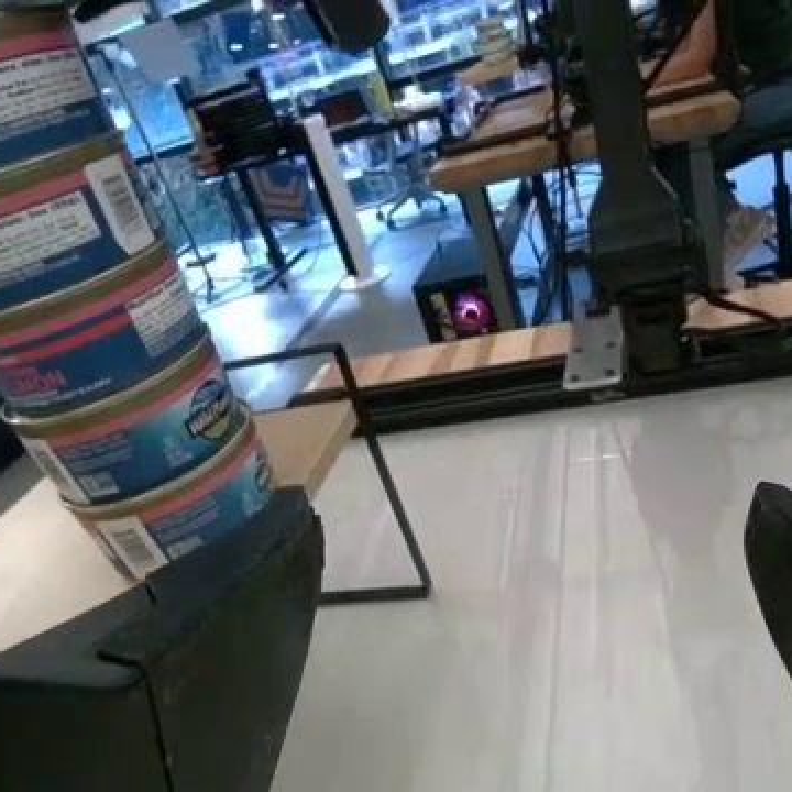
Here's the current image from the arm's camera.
Q: Determine whether the gold-lidded tin at x=157, y=526 is positioned to the right of the gripper in the frame. Return JSON.
A: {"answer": false}
Q: What depth does the camera see the gold-lidded tin at x=157, y=526 at (cm)? Return JSON.
A: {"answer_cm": 28.4}
